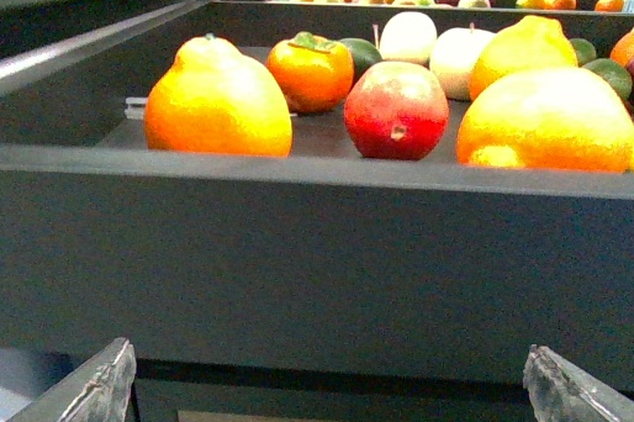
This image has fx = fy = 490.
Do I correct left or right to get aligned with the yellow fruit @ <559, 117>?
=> To bring the tool in line with the yellow fruit @ <559, 117>, nudge it right.
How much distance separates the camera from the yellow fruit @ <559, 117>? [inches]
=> By my estimate, the yellow fruit @ <559, 117> is 9.6 inches from the camera.
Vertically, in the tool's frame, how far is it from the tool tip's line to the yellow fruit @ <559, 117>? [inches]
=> The up/down move of the end effector in its own frame that lines it up with the yellow fruit @ <559, 117> is 0.3 inches up.
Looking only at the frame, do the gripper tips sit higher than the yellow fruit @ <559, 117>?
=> No.
